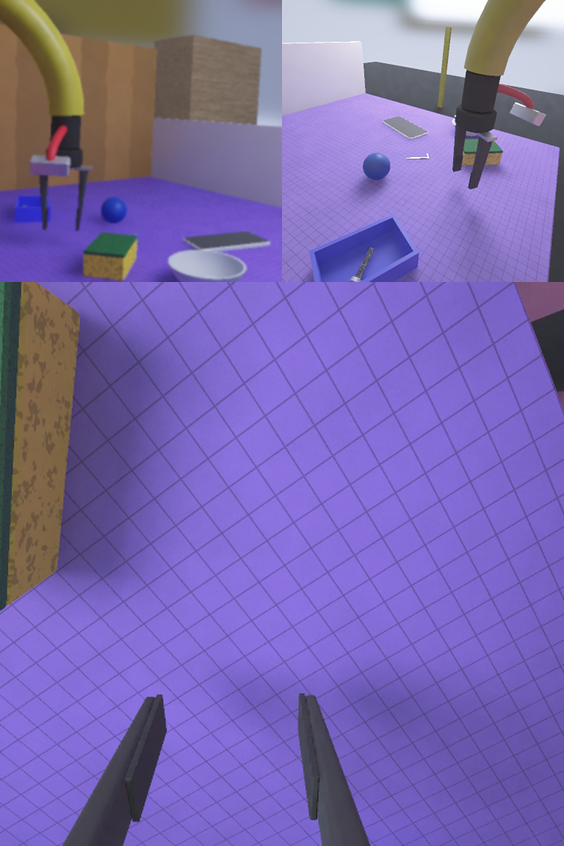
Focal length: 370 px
Work out how far the spot at pixel [473, 595] is from the camera's viewpoint.
A: 16.9 centimeters
B: 30.3 centimeters
A: 16.9 centimeters
Can you estimate how far the spot at pixel [473, 595] is from the spot at pixel [141, 605]?
A: 6.9 centimeters
B: 14.5 centimeters
B: 14.5 centimeters
the depth at the spot at pixel [205, 801]?
A: 19.8 centimeters
B: 41.3 centimeters
C: 9.5 centimeters
A: 19.8 centimeters
For the spot at pixel [132, 488] and the spot at pixel [507, 546], whose distance to the camera is larger?
A: the spot at pixel [132, 488]
B: the spot at pixel [507, 546]
B: the spot at pixel [507, 546]
Is the spot at pixel [36, 750] further away from the camera than the spot at pixel [174, 362]?
A: No
B: Yes
B: Yes
distance from camera to the spot at pixel [141, 605]?
A: 15.7 centimeters
B: 11.0 centimeters
A: 15.7 centimeters
